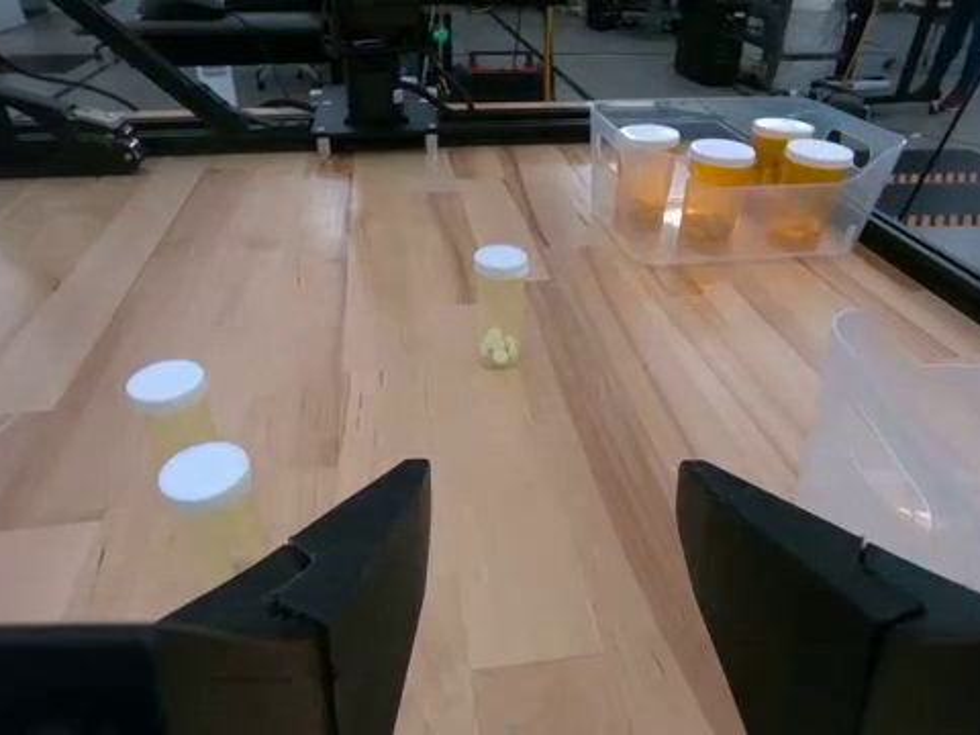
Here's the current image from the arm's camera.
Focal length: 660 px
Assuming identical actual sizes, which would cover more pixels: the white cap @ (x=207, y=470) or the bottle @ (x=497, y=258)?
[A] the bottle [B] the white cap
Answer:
[B] the white cap
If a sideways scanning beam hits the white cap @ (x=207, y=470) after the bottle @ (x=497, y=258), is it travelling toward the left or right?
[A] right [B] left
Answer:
[B] left
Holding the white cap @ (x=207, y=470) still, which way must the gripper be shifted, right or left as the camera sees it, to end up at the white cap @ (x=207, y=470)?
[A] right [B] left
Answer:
[B] left
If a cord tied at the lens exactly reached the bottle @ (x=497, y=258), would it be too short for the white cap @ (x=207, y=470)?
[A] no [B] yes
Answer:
[A] no
